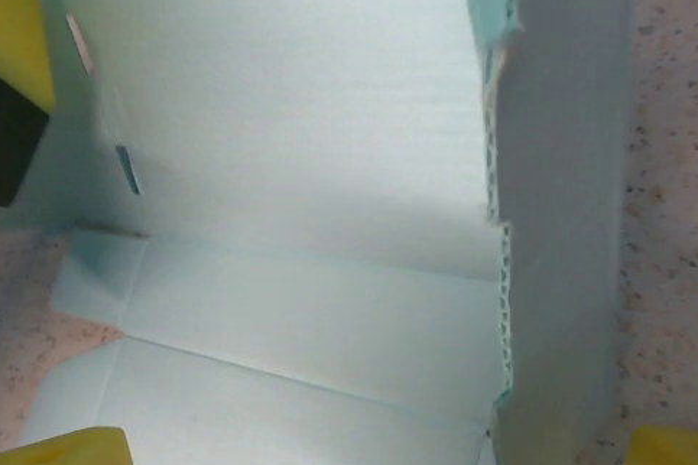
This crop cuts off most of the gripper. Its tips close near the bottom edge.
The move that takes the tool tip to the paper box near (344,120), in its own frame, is 0.8cm to the left, 3.6cm up and 8.1cm forward.
